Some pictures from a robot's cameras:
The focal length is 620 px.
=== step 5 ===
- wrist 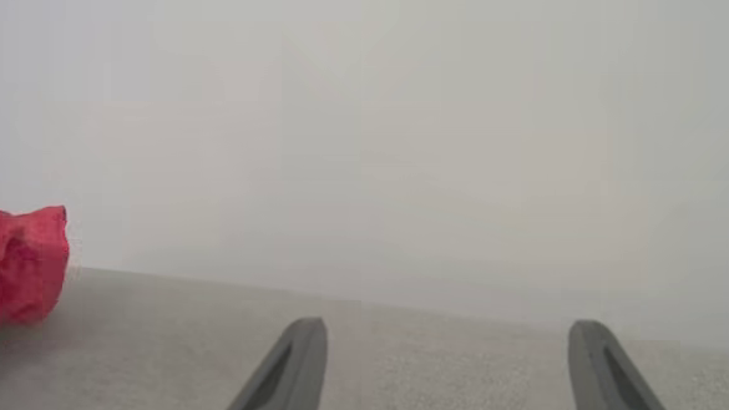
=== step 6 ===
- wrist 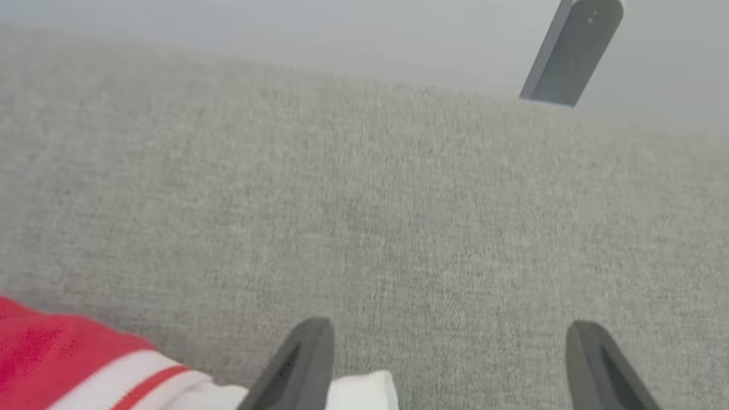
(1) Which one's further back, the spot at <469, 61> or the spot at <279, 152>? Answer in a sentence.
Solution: I'd go with the spot at <469, 61>.
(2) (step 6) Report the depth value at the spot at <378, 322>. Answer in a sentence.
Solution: I'd say 193 millimetres.
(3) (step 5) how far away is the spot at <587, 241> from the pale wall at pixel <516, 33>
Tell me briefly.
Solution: 167 millimetres
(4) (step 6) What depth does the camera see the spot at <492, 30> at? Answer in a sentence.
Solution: I'd estimate 440 millimetres.
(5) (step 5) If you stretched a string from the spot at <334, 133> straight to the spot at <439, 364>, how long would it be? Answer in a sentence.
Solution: I get 262 millimetres.
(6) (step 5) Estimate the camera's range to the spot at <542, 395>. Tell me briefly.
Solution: About 271 millimetres.
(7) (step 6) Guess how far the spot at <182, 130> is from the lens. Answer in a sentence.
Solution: The spot at <182, 130> sits about 228 millimetres away.
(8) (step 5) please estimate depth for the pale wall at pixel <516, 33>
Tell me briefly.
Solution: Estimated at 426 millimetres.
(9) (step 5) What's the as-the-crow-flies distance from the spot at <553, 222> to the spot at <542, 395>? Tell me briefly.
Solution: About 222 millimetres.
